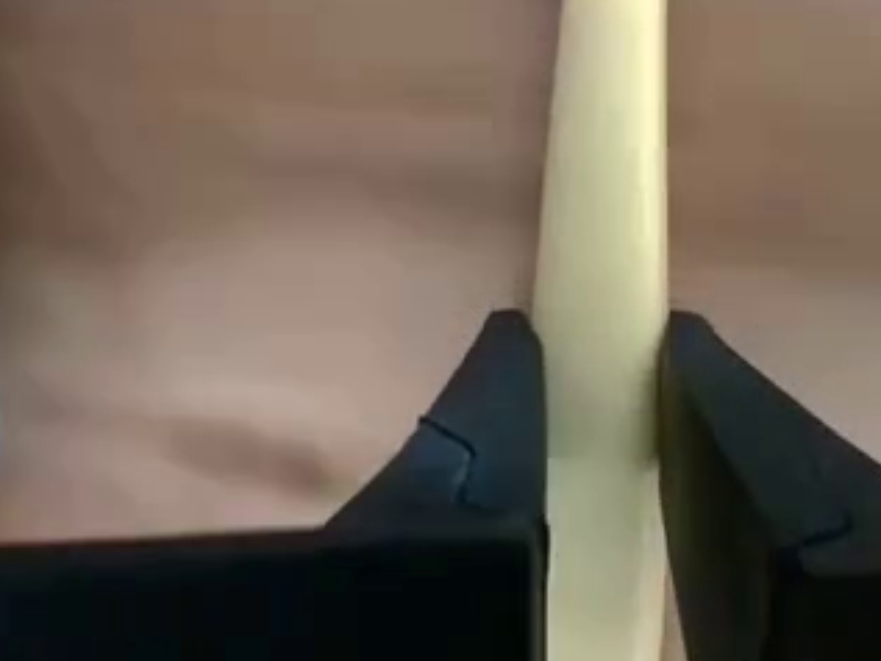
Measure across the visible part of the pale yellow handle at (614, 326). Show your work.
Actual size ≈ 1.5 cm
Opposite edges: (534, 326), (662, 326)
Size in the image = 662 - 534 = 128 px
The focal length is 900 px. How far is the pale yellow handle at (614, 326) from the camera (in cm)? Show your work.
Depth = focal length * actual size / size in the image = 900 * 1.5 / 128 = 10.5 cm
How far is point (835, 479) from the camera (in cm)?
6.7
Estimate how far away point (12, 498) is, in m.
0.14
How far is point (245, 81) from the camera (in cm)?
11.5
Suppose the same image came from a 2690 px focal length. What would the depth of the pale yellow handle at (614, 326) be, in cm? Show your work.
Depth = focal length * actual size / size in the image = 2690 * 1.5 / 128 = 31.5 cm
